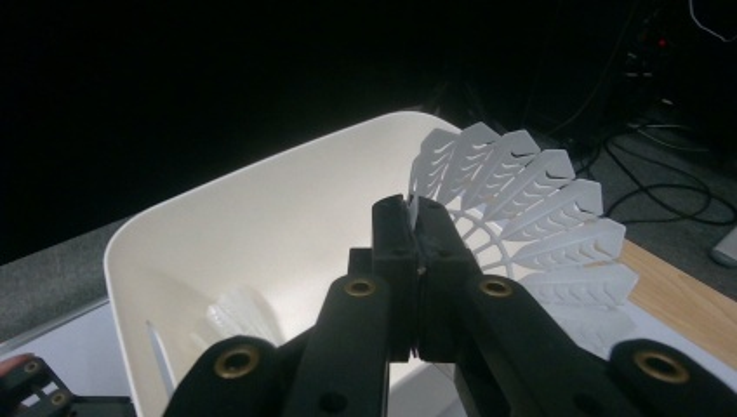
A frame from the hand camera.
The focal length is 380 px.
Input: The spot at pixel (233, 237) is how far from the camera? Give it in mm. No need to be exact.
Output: 300 millimeters
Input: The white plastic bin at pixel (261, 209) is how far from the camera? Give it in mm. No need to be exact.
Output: 301 millimeters
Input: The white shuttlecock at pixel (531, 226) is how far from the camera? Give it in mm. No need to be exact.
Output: 158 millimeters
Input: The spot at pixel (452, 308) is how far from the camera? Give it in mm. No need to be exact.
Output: 77 millimeters
